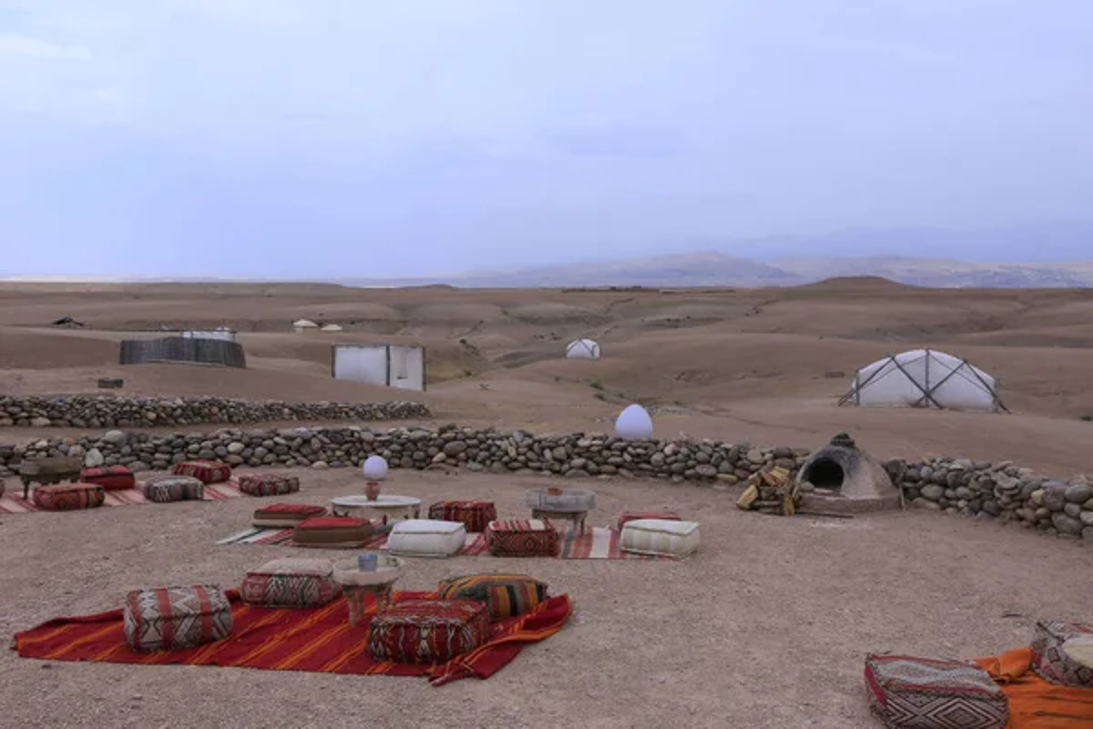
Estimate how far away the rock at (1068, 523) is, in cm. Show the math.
Edges: (1052, 521), (1082, 526)
Physical size ~ 29.0 cm
Size in pixels = sqrt((1082 - 1052)**2 + (526 - 521)**2) = 30 px
Focal length ~ 1000 px
Depth = focal length * physical size / size in pixels = 1000 * 29.0 / 30 = 966.7 cm
